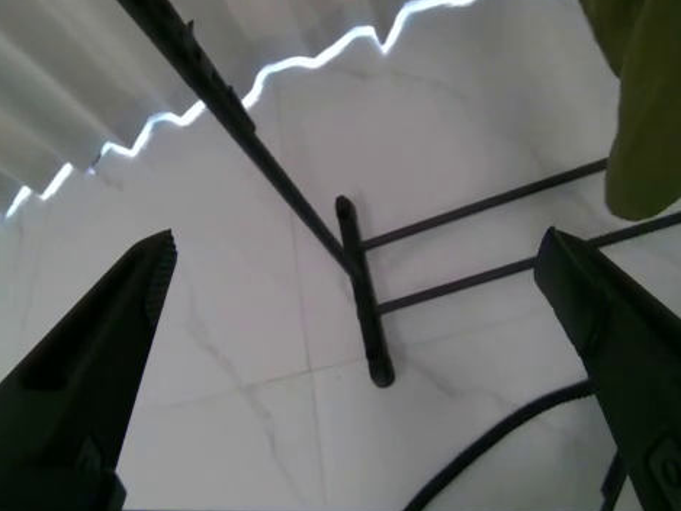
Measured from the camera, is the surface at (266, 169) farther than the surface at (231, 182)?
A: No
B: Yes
A: No
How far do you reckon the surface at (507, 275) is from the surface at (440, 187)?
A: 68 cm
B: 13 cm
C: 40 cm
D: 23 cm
D: 23 cm
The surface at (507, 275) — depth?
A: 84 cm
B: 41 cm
A: 84 cm
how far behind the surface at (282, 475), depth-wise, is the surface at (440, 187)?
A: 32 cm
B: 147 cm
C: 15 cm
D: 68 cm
C: 15 cm
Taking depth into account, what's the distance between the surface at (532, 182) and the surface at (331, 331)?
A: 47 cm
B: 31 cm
A: 47 cm
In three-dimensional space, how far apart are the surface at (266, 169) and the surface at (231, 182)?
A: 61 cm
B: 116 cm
A: 61 cm
